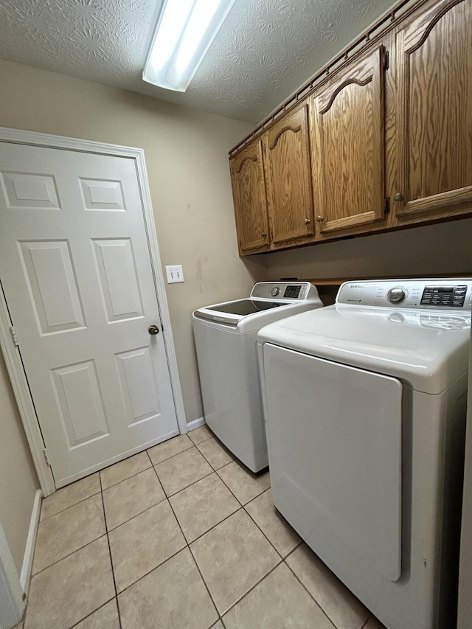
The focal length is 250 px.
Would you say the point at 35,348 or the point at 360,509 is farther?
the point at 35,348

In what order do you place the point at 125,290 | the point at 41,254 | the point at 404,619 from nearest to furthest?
the point at 404,619 < the point at 41,254 < the point at 125,290

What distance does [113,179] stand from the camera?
1569 millimetres

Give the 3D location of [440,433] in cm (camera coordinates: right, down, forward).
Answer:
(48, 28, 57)

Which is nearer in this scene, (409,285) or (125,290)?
(409,285)

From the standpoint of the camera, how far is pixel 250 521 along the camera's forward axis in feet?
4.02

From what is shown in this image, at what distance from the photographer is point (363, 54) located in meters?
1.07

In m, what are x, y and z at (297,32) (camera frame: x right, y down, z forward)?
(0.32, -1.45, 1.27)

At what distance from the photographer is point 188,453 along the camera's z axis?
175cm

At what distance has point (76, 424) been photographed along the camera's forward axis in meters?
1.57

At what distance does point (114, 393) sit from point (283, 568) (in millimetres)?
1321

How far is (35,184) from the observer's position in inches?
53.8

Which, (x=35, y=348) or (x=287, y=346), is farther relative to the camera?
(x=35, y=348)

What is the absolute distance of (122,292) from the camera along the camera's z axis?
1651 mm

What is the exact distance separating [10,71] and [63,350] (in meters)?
1.51

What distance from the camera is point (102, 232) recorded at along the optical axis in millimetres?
1561

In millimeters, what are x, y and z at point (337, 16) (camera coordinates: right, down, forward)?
(498, -1464, 1215)

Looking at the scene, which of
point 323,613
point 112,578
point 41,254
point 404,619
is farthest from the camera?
point 41,254

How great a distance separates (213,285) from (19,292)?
3.94 ft

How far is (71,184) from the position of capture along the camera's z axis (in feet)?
4.77

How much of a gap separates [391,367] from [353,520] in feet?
1.83

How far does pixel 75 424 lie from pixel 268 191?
1984 millimetres

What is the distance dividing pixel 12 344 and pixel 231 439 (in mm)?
1386
